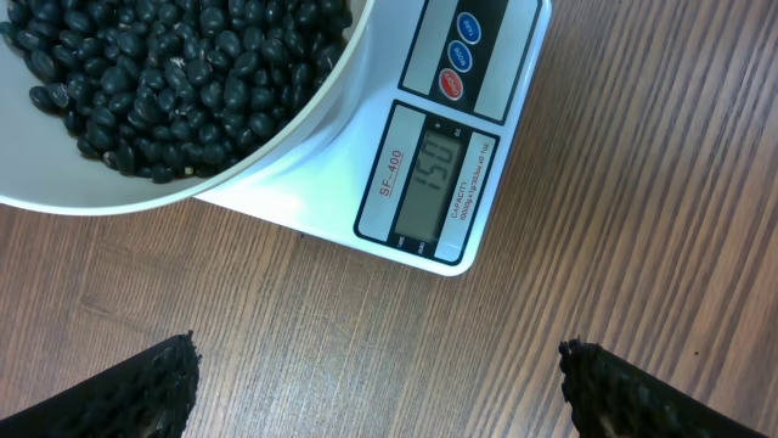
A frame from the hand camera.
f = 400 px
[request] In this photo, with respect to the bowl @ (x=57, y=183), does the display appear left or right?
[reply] right
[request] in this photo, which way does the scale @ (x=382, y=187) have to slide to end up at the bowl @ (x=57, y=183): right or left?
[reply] left
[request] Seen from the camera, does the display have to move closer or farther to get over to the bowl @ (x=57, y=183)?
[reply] closer
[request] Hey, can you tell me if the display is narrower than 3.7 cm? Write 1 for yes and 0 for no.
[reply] 1
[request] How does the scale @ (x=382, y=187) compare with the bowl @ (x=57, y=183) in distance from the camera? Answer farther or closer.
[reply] farther
